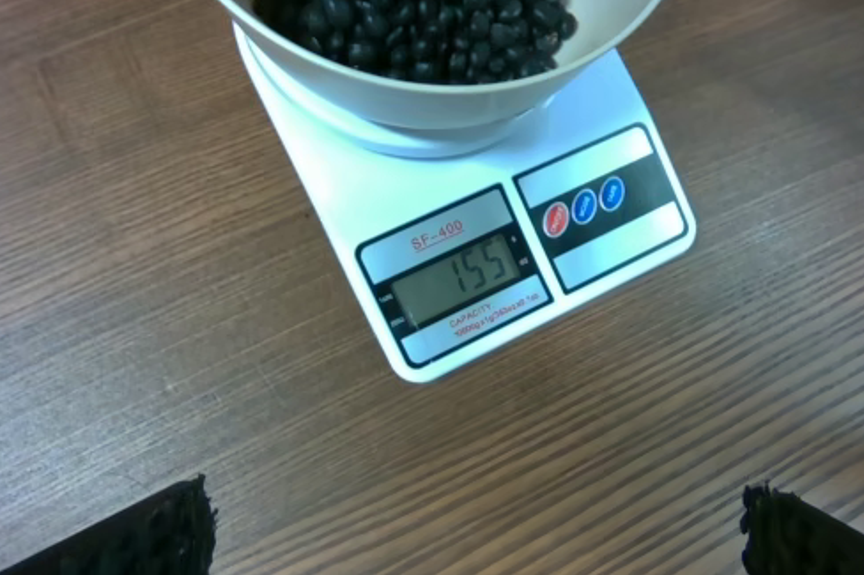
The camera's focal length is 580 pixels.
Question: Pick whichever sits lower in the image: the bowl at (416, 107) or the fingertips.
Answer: In the image, the fingertips appear lower than the bowl at (416, 107).

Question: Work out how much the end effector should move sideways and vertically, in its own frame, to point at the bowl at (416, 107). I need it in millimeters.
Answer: Shift 22 millimeters left and 53 millimeters up.

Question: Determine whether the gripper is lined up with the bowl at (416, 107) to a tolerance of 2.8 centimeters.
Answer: No

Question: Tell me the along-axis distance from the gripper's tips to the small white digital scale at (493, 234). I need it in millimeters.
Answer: Approximately 162 millimeters.

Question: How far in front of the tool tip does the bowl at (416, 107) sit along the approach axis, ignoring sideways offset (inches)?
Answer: 4 inches ahead.

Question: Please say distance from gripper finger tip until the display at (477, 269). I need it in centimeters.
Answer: roughly 16 centimeters

